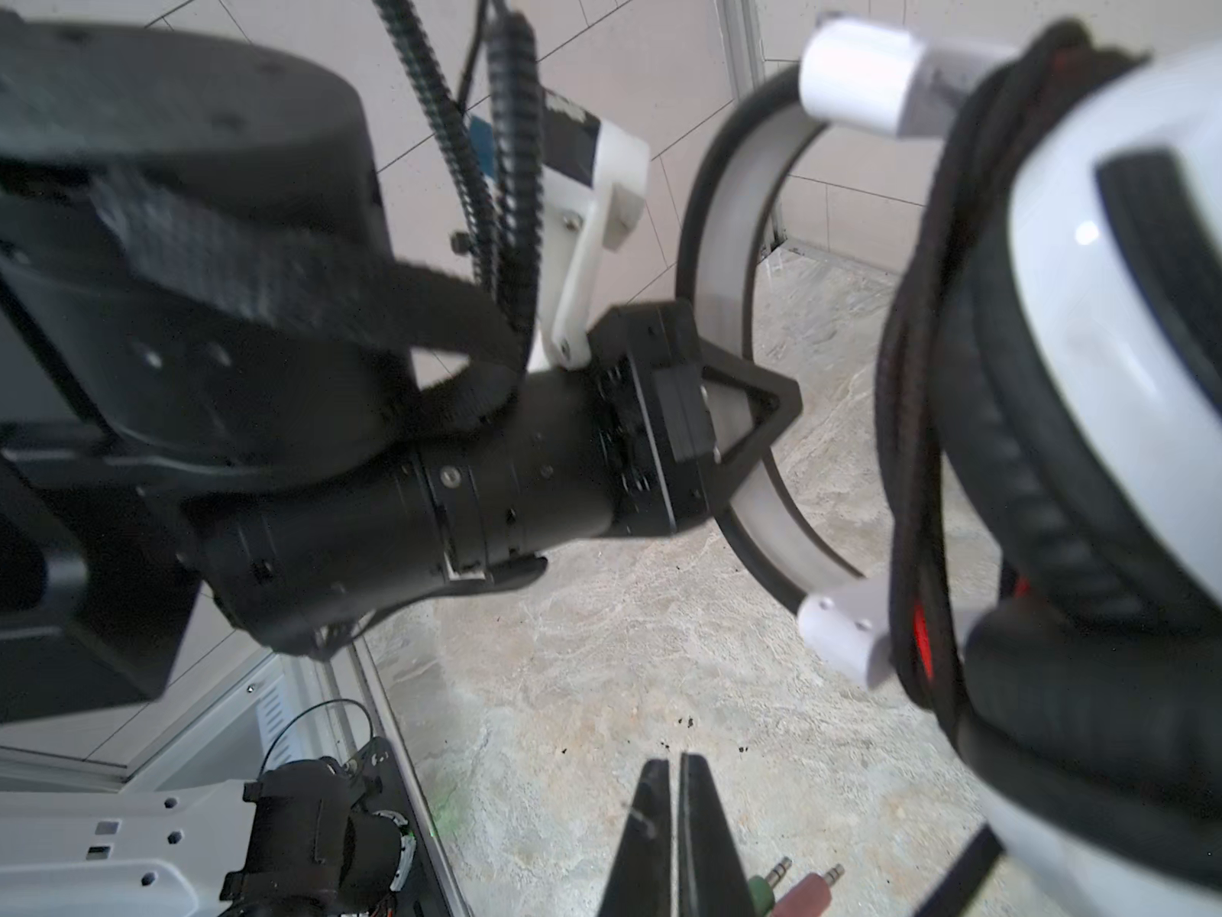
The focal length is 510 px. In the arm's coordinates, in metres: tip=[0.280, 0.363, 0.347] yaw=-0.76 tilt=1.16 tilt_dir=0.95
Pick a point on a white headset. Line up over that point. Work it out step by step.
White headset: pixel (1205, 341)
Going straight down, the gripper lands at: (817, 892)
Error right in the picture ≈ 0.074 m
Error up in the picture ≈ 0.025 m
Picture right, in the arm's axes = (cos(yaw), sin(yaw)) = (cos(-0.76), sin(-0.76)) = (0.725, -0.689)
Picture up, in the arm's axes = (-sin(yaw), cos(yaw)) = (0.689, 0.725)
Move = error right · picture right + error up · picture up = 0.074 · (0.725, -0.689) + 0.025 · (0.689, 0.725) = (0.071, -0.033) m
New position = tip + move = (0.280, 0.363) + (0.071, -0.033) = (0.351, 0.330) m
Length of the move = √(0.071² + (-0.033)²) = 0.078 m
Lined up before the move (within 0.02 m)? 0.078 ≥ 0.02, so no
